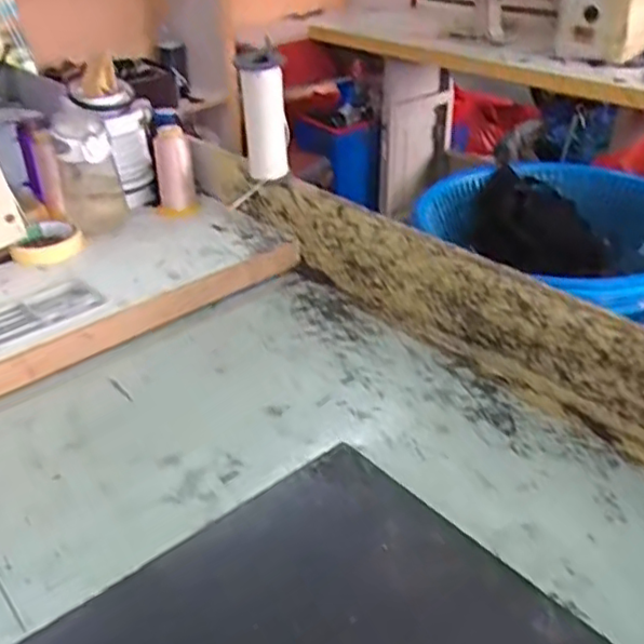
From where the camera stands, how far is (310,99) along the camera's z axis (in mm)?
2393

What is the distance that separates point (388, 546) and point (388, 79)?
1.965 meters

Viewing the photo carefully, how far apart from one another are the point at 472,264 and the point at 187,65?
5.625ft

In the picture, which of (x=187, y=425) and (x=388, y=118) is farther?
(x=388, y=118)

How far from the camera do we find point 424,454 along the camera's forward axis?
23.38 inches

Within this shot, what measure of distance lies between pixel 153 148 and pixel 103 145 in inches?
2.97

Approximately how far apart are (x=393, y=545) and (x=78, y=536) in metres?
0.242

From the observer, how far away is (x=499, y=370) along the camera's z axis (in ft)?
2.286

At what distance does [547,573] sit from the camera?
0.491 meters

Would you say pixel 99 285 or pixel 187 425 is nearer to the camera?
pixel 187 425

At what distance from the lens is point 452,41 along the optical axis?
207.5cm

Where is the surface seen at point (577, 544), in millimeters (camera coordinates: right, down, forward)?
(193, 168, 510)

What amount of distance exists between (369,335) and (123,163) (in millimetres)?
423

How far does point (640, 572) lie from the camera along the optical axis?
490mm

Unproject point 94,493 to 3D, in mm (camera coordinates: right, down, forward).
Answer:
(-187, 141, 555)

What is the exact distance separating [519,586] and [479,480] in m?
0.134

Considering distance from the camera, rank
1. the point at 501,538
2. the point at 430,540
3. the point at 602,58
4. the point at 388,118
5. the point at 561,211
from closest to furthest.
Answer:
the point at 430,540, the point at 501,538, the point at 561,211, the point at 602,58, the point at 388,118

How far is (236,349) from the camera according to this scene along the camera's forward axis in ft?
2.366

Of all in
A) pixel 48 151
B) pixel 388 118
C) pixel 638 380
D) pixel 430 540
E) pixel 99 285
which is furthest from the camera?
pixel 388 118

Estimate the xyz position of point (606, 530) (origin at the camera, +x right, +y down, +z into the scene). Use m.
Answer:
(0.220, 0.160, 0.521)

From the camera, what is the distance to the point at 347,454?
0.553 meters

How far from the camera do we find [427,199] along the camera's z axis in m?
1.414

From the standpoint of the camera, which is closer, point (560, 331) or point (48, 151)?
point (560, 331)
